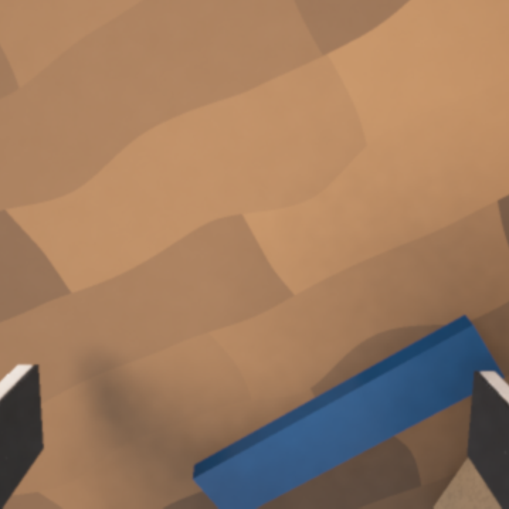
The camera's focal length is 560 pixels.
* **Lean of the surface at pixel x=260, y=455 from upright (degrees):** 90°
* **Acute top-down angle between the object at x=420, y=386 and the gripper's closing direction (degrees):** 34°
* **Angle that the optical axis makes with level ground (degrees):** 68°
